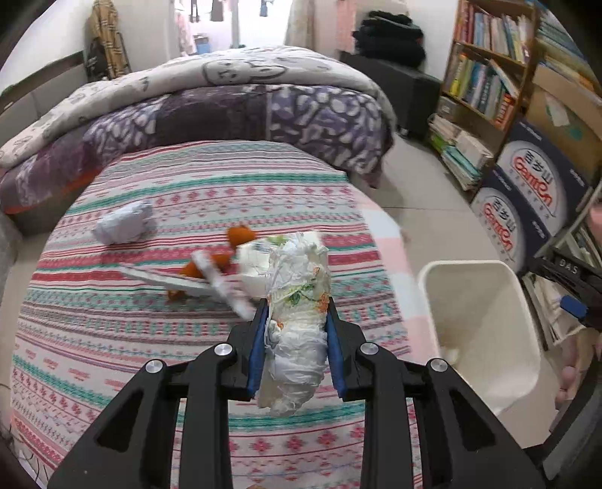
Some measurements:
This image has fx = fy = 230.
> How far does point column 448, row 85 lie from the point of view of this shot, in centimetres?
About 74.0 centimetres.
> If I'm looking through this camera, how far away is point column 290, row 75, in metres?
About 0.437 metres.
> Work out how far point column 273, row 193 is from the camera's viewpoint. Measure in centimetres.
About 32.2 centimetres.
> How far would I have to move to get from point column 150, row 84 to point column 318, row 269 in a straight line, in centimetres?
About 67.3 centimetres.
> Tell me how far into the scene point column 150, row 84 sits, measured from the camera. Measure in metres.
About 0.408 metres.
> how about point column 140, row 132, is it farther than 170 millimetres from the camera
Yep.
